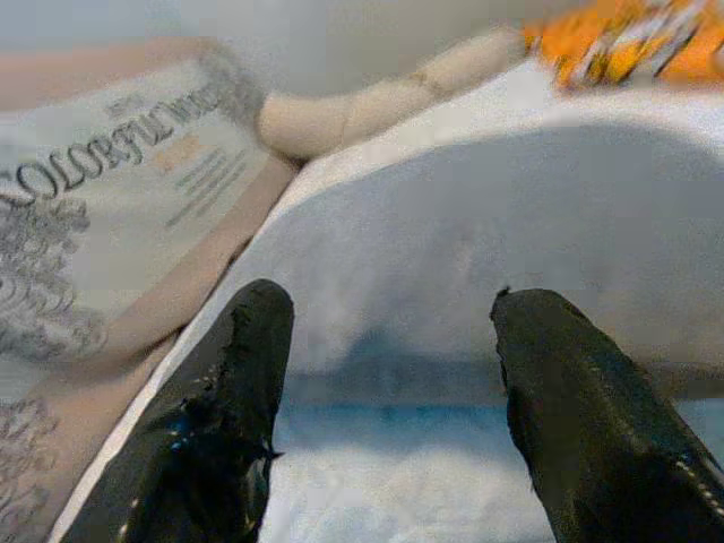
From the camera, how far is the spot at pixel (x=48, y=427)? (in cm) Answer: 48.4
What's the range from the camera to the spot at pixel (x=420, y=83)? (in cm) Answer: 118.4
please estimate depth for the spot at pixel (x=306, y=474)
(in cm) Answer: 33.9
